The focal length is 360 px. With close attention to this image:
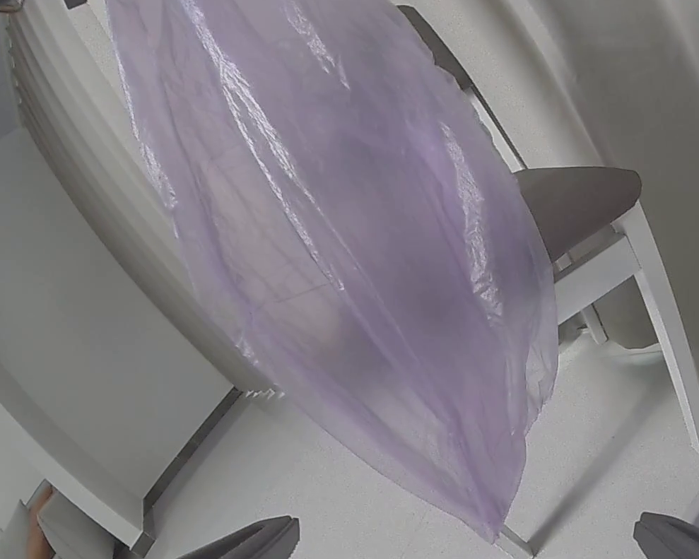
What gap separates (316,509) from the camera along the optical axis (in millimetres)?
959

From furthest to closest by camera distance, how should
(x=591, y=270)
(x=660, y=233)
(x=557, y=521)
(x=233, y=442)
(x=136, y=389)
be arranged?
1. (x=136, y=389)
2. (x=233, y=442)
3. (x=557, y=521)
4. (x=660, y=233)
5. (x=591, y=270)

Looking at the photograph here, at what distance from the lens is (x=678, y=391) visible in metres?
0.31

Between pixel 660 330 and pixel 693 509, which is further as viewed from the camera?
pixel 660 330

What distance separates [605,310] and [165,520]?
2576 mm

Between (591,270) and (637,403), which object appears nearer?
(591,270)

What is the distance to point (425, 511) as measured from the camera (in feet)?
2.17

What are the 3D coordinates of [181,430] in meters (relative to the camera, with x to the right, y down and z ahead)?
(-1.308, 1.054, 2.596)

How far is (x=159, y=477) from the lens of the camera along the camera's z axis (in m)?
2.38

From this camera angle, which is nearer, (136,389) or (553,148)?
(553,148)

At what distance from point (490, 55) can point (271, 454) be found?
164.8 cm

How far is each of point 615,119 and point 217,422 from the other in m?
3.09

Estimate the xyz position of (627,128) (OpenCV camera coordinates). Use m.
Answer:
(0.291, -0.183, 0.318)

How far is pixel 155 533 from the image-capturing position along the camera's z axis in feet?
6.24

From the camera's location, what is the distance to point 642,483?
36.8 cm

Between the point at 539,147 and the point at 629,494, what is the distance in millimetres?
553

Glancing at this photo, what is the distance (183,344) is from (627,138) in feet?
10.06

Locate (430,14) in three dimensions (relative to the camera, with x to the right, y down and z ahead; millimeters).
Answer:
(96, -408, 496)

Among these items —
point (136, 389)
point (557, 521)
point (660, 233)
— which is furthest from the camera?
point (136, 389)

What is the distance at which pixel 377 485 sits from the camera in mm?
853

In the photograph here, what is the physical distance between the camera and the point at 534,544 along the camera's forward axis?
0.43 metres

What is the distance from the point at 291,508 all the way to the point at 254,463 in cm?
61.8

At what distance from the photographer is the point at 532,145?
19.69 inches
